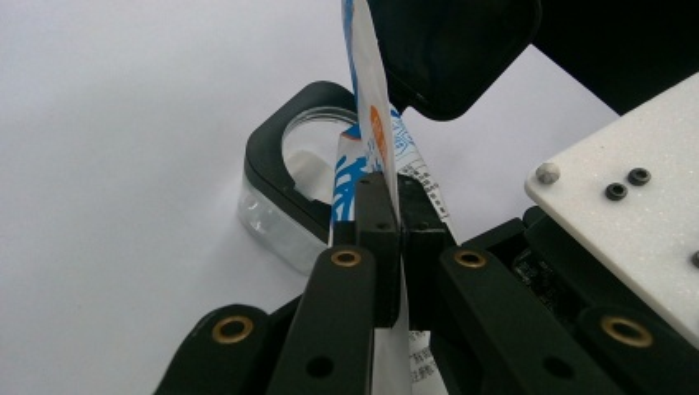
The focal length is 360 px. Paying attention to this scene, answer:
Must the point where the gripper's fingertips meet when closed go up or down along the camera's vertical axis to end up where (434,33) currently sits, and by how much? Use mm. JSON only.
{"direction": "up", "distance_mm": 79}

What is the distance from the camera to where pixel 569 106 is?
39.9 centimetres

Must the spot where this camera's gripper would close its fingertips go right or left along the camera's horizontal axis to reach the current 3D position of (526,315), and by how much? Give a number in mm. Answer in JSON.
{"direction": "right", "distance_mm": 19}

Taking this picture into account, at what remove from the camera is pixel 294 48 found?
0.304 meters

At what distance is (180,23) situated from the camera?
0.910 ft

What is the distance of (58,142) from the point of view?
21.3 cm

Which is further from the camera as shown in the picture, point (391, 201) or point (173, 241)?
point (173, 241)

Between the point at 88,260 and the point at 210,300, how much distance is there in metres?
0.068

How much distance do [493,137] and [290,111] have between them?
23.2cm

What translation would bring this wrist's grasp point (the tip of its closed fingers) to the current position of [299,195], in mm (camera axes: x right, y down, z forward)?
(-32, -3, 48)

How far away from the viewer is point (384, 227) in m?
0.084

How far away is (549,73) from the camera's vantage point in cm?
41.3

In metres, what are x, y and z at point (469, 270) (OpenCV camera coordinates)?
(0.023, 0.014, 0.069)

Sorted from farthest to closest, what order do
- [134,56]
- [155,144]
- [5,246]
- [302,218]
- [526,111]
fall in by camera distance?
[526,111] → [134,56] → [155,144] → [5,246] → [302,218]

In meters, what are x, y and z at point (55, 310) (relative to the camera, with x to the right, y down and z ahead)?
(-0.149, 0.057, 0.180)

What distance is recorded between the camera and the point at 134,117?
23.5 centimetres

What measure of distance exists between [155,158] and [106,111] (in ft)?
0.152

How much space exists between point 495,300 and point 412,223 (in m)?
0.031

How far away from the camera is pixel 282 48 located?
30.0cm

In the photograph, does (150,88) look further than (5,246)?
Yes

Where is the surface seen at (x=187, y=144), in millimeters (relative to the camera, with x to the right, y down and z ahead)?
(-109, -36, 239)

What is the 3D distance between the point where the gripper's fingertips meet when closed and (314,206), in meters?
0.054

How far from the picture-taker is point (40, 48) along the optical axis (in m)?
0.233

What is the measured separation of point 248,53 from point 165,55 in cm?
6.0

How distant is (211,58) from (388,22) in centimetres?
16.1

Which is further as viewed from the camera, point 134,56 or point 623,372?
point 134,56

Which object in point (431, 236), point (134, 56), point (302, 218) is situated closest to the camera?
point (431, 236)
